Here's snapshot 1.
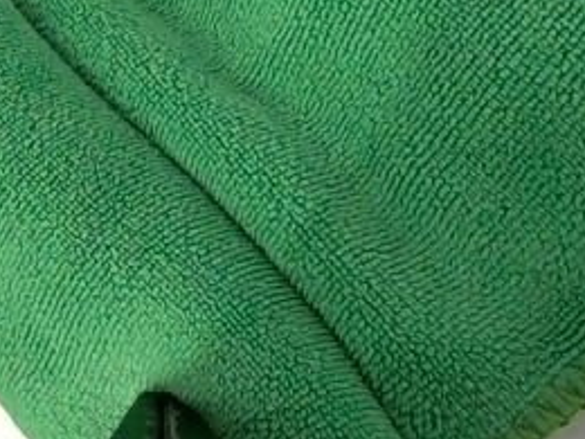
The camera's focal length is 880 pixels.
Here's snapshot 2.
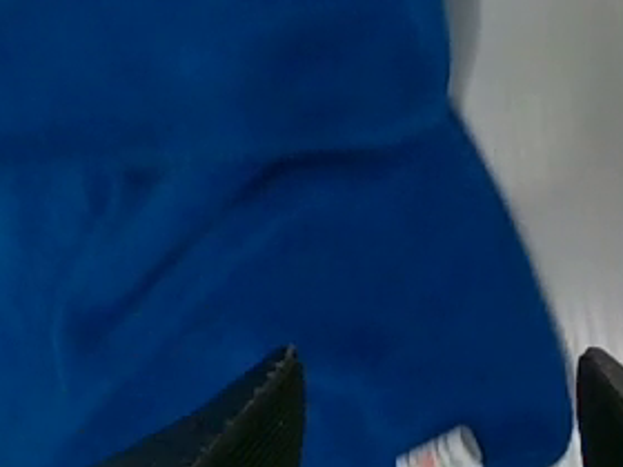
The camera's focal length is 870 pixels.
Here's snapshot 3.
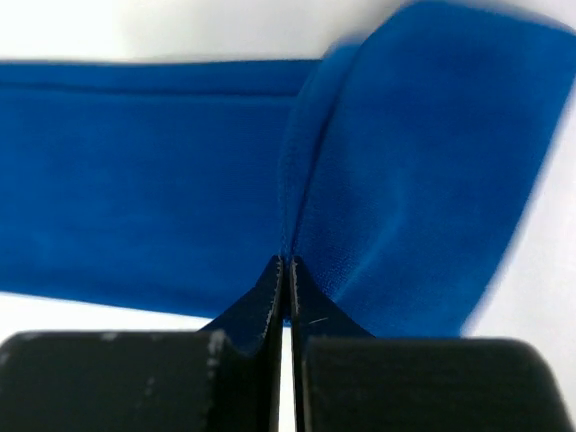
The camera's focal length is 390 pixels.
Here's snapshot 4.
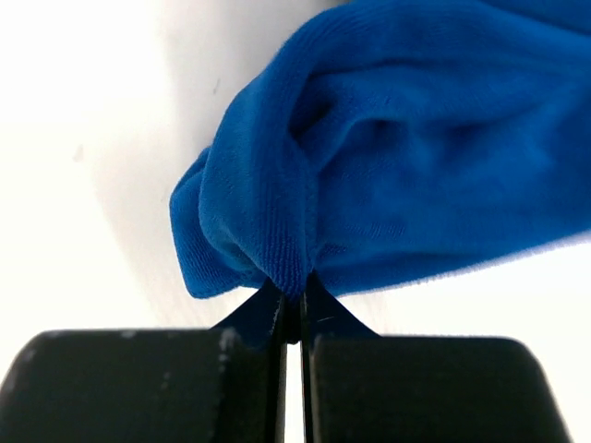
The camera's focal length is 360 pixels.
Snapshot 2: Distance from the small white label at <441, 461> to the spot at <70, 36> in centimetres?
Approximately 17.4cm
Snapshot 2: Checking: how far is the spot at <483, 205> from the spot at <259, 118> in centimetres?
Approximately 7.2cm
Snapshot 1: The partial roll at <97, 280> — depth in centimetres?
Approximately 13.9cm
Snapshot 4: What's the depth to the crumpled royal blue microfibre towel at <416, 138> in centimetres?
Approximately 15.7cm
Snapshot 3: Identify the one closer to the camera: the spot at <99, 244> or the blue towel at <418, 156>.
The blue towel at <418, 156>
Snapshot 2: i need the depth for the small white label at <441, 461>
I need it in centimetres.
Approximately 24.9cm
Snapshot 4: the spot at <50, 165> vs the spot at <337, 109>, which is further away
The spot at <50, 165>
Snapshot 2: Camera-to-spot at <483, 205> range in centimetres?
Approximately 23.9cm
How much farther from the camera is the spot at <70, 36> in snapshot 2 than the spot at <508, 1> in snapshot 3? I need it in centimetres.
10.1cm
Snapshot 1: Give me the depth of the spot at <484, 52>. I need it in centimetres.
Approximately 13.3cm
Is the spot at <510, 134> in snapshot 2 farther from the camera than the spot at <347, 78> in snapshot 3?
Yep
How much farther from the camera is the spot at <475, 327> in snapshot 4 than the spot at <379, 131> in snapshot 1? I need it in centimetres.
5.7cm
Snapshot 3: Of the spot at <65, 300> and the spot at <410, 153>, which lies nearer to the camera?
The spot at <410, 153>
